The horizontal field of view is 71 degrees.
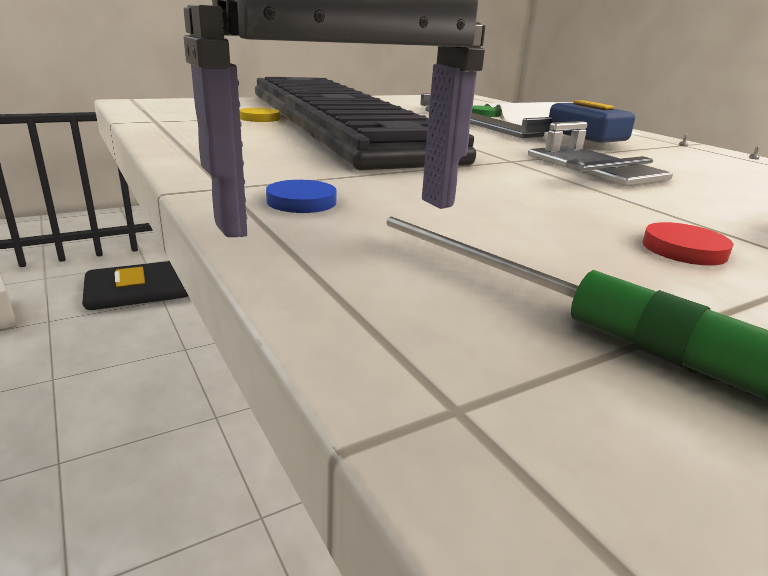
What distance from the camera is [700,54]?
260.7cm

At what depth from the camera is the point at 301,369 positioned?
0.214 meters

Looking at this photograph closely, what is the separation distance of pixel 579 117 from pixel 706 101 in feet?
8.143

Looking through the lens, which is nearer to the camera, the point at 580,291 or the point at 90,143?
the point at 580,291

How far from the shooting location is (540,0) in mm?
3361

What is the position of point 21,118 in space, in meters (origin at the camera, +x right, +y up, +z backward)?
(-1.232, 0.576, -1.835)

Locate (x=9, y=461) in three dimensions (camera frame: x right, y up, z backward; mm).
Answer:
(-816, -378, -1176)

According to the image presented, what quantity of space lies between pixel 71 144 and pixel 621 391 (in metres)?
2.810

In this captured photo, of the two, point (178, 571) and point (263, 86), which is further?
point (178, 571)

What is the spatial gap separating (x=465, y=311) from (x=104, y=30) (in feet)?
8.835

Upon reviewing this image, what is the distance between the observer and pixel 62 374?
4.790 ft

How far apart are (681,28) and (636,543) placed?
10.419 feet

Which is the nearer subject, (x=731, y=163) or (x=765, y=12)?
(x=731, y=163)

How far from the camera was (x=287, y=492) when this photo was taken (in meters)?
1.143

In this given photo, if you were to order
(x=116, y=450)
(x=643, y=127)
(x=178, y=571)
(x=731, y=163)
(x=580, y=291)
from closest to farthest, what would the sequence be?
(x=580, y=291)
(x=731, y=163)
(x=178, y=571)
(x=116, y=450)
(x=643, y=127)

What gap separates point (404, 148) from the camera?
0.504 m

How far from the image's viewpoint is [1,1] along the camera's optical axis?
214.8 centimetres

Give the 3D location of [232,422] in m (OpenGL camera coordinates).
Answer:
(-0.372, -0.331, -1.327)

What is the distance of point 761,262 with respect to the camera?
346mm

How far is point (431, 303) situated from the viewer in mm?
270

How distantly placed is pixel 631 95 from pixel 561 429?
3243 millimetres

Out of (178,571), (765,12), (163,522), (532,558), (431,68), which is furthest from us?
(431,68)
